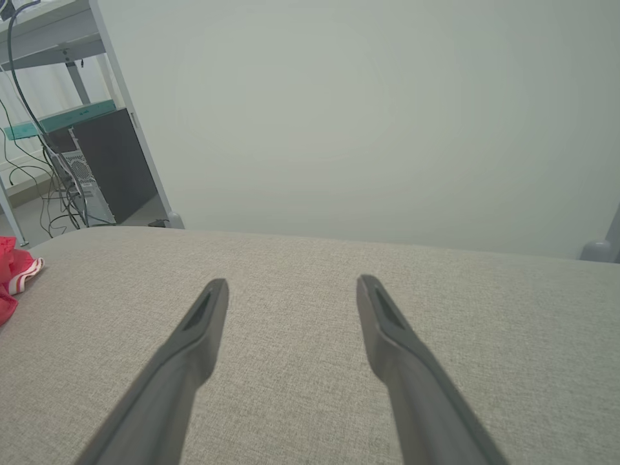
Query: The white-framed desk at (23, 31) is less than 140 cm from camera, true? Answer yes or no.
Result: Yes.
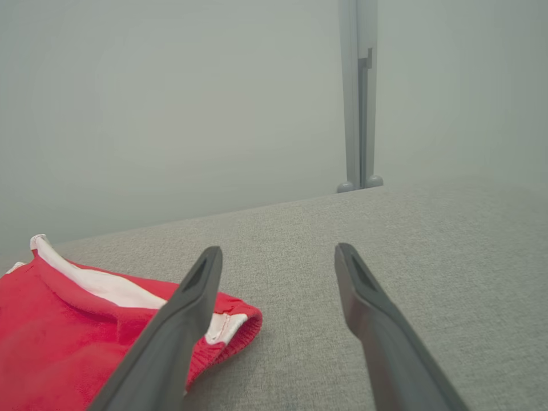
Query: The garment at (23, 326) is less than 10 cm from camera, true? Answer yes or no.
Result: No.
